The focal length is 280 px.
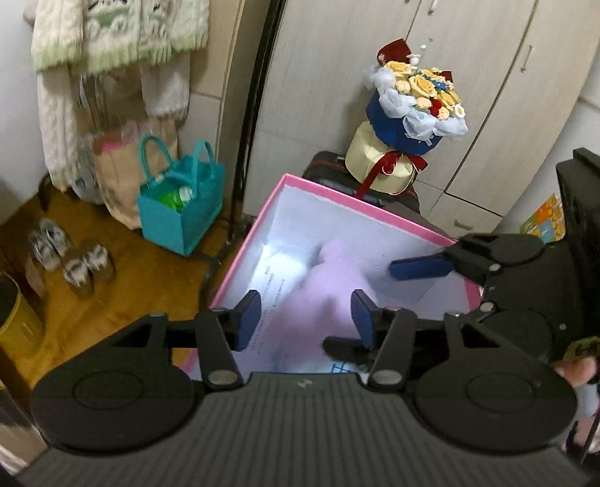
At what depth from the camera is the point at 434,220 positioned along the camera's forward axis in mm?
1032

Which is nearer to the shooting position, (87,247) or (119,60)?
(119,60)

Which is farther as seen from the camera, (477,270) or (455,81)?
(455,81)

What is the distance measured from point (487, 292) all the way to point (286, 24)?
80.7 cm

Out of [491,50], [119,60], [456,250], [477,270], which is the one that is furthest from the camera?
[491,50]

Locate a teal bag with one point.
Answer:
[180, 210]

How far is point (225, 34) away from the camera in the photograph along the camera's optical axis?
0.74 meters

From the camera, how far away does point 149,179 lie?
2.589ft

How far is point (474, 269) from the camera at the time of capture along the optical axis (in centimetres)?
15.7

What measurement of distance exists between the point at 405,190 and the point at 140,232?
1.04m

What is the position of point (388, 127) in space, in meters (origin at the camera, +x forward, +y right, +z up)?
(0.578, 0.191, 0.231)

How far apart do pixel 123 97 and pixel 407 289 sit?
3.962 feet

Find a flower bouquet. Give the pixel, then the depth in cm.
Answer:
[409, 116], 51.8 cm

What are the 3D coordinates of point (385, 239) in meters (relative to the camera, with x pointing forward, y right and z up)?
(0.269, 0.081, -0.008)

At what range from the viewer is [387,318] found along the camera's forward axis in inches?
4.14

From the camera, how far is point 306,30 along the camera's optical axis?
63.7 cm

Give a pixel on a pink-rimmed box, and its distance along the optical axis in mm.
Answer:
(360, 204), 253 mm

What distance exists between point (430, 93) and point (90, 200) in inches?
47.01

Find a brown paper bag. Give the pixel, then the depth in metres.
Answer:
[116, 169], 0.721 metres

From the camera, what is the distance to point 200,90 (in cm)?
89.7

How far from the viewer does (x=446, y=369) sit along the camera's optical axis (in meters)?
0.06
